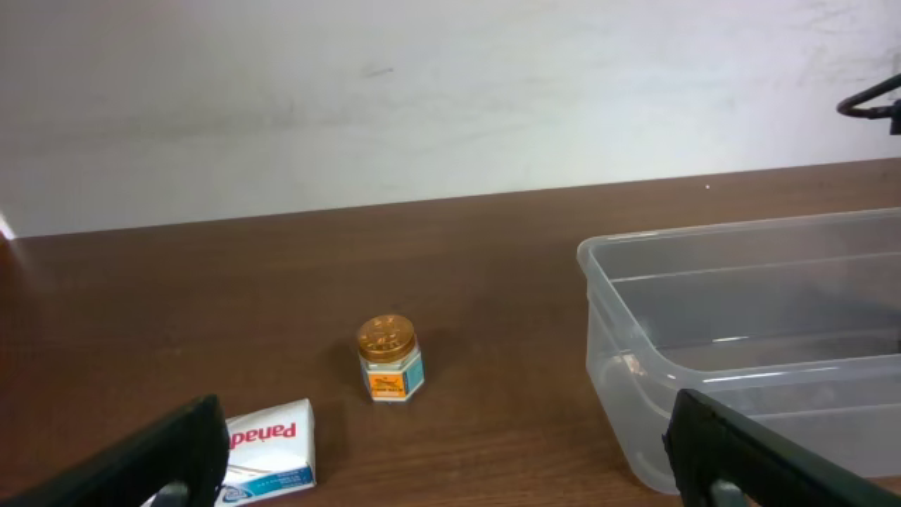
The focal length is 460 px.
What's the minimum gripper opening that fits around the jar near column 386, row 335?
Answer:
roughly 3.9 centimeters
